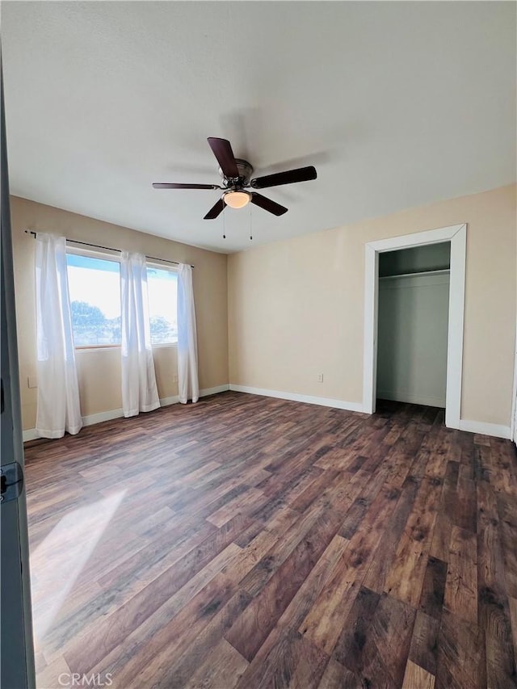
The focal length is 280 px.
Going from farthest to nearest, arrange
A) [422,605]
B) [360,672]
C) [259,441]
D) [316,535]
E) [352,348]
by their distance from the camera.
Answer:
[352,348], [259,441], [316,535], [422,605], [360,672]

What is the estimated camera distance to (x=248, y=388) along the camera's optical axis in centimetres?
518

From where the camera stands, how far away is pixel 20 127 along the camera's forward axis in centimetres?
188

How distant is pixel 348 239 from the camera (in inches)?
151

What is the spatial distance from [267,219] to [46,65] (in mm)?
2425

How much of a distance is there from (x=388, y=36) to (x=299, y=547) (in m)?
2.65

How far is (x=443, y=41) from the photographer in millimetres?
1381

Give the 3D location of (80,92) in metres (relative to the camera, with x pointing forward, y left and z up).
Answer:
(1.63, 1.04, 1.47)

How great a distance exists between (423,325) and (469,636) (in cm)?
377

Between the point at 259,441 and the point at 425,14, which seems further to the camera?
the point at 259,441

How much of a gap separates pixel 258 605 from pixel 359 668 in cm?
42

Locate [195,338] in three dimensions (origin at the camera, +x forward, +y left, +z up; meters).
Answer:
(4.56, 1.03, 0.11)

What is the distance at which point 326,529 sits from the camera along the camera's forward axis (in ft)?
5.46

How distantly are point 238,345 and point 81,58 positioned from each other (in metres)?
4.15

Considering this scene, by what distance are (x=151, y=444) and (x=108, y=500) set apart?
3.04 feet

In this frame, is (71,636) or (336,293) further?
(336,293)

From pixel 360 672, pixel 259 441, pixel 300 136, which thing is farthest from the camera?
pixel 259 441

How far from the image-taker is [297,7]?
1.23 metres

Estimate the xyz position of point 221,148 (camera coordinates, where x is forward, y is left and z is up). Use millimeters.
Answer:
(1717, 226, 1205)

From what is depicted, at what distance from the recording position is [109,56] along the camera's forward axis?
143 centimetres

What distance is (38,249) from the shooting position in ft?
9.88

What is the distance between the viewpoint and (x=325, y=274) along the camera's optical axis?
4.10 m
